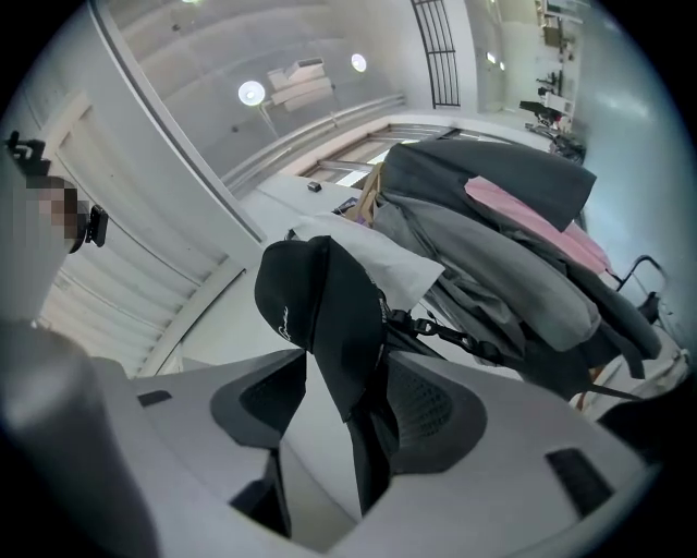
Prompt: farther from camera: pixel (383, 143) than pixel (227, 217)?
[A] No [B] Yes
Response: [B]

Prompt: From the camera, how far is pixel (260, 154)?
[A] 1.36 meters [B] 2.65 meters
Response: [B]

Prompt: Between pixel (469, 359) and pixel (310, 138), what's closest to the camera?
[A] pixel (310, 138) [B] pixel (469, 359)
Response: [B]

Prompt: How far apart are pixel (256, 237) and pixel (383, 143) in real space, point to point?
[A] 2.16 meters [B] 3.72 meters
Response: [B]

Prompt: Between pixel (227, 217) and pixel (469, 359), how far is it?
[A] 1.68 meters [B] 3.11 meters
Response: [A]

Prompt: From this vantage point, how far off is pixel (272, 140)?
[A] 1.27 meters [B] 2.71 meters [C] 0.60 meters
Response: [B]

